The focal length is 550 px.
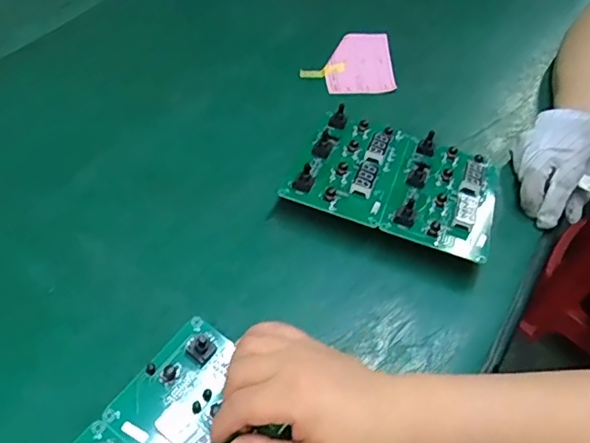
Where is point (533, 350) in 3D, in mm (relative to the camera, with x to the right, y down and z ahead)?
(552, 298, 1260)

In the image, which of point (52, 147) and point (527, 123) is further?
point (527, 123)

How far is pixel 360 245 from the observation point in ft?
1.679

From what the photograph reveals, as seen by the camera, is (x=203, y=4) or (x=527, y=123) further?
(x=203, y=4)

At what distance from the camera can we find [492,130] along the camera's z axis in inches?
26.53

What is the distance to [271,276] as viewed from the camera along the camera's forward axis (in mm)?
505

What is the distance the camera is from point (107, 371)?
0.440 meters

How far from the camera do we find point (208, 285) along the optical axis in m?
0.493

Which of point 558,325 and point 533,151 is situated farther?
point 558,325

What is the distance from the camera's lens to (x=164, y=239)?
1.700 feet

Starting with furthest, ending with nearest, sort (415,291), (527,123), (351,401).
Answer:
(527,123) → (415,291) → (351,401)

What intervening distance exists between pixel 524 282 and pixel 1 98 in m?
0.593

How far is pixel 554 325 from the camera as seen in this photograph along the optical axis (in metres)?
1.209

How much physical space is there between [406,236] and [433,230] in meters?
0.025

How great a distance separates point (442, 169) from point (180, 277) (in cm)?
29.2

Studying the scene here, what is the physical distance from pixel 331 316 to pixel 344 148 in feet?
0.616

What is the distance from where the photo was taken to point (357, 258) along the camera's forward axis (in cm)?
50.8

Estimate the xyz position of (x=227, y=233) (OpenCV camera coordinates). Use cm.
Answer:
(-6.5, 1.1, 53.0)

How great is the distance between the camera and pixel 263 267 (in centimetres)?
51.0

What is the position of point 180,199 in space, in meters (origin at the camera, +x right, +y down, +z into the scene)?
(-0.116, -0.023, 0.553)

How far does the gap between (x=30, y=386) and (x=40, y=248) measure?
0.128 metres

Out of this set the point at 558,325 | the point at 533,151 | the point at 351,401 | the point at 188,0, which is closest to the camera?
the point at 351,401

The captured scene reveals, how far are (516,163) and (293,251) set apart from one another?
0.273 metres
